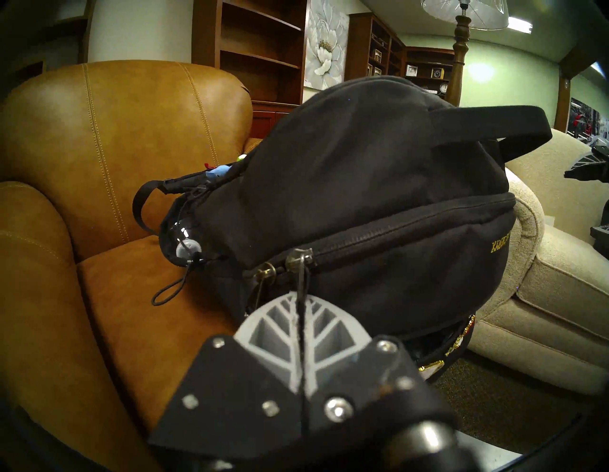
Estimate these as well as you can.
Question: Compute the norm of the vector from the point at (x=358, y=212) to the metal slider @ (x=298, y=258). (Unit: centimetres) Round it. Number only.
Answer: 4

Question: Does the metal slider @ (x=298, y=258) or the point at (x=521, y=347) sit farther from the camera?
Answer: point at (x=521, y=347)

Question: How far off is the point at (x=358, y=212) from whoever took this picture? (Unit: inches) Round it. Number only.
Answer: 5

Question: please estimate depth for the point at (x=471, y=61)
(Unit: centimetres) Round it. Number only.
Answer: 305

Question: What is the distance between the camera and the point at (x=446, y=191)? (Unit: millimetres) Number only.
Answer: 131

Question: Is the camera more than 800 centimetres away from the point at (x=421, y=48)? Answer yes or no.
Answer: No.

